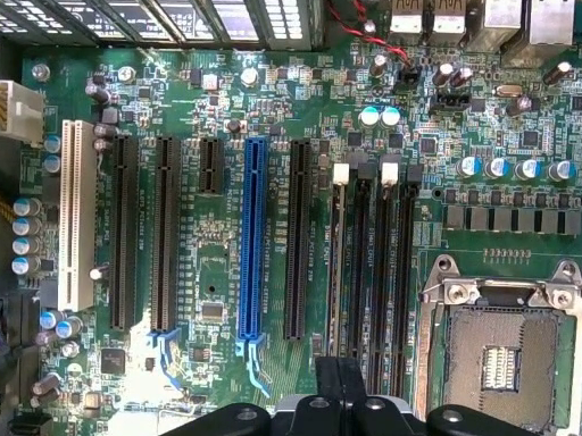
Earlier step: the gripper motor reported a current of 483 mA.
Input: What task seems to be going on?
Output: Computer assembly or disassembly
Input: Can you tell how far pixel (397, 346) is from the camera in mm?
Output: Roughly 201 millimetres from the viewpoint.
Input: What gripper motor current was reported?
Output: 483 mA
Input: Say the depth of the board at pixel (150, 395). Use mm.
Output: Somewhere near 213 millimetres.
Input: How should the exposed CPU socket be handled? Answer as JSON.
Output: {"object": "CPU socket", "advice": "avoid touching the contacts inside; keep the gripper clear of them"}
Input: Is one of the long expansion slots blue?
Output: Yes, one is blue.
